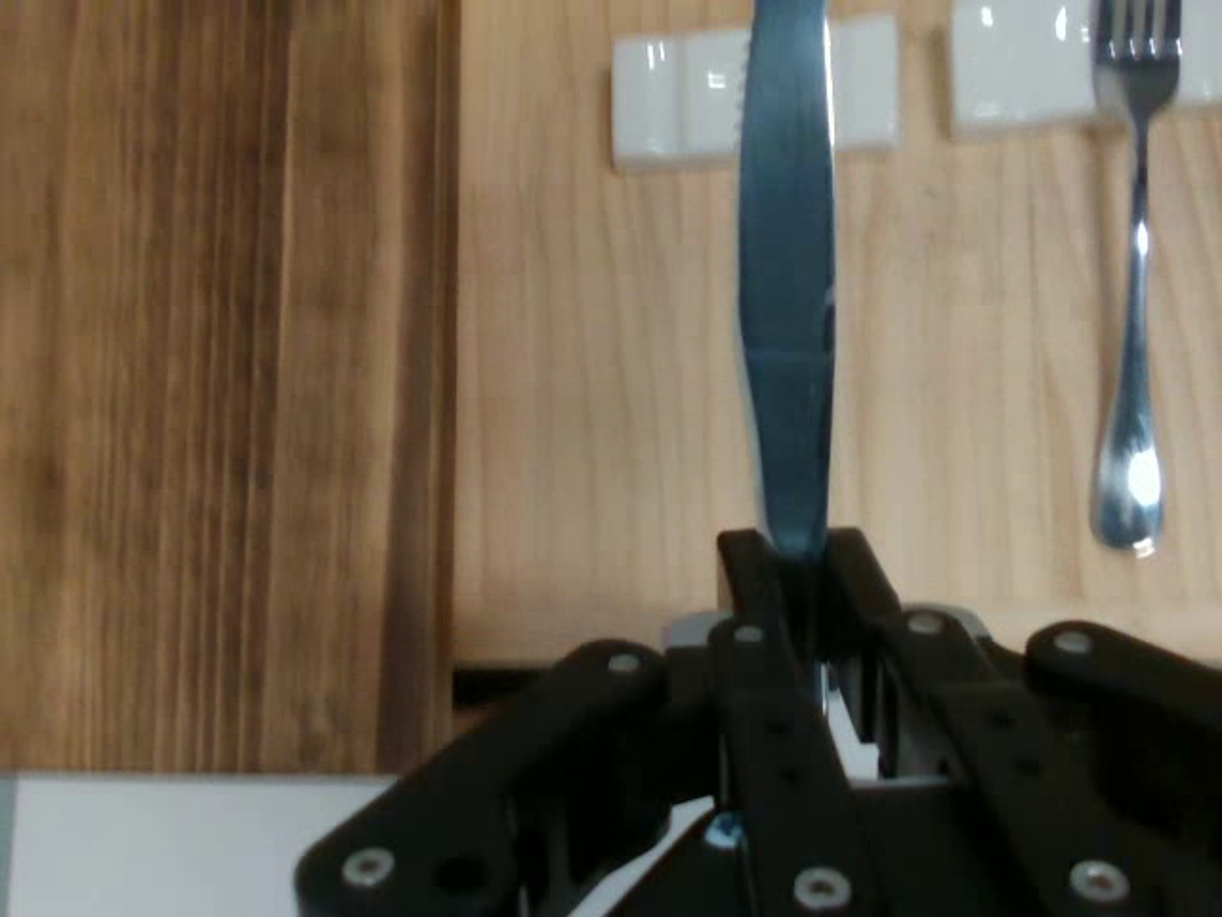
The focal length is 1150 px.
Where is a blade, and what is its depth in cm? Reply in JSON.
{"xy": [787, 199], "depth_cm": 17.3}
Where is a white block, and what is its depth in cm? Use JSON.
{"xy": [676, 85], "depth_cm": 42.1}
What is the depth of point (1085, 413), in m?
0.391
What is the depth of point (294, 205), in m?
0.344
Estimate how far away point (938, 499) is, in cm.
39.7
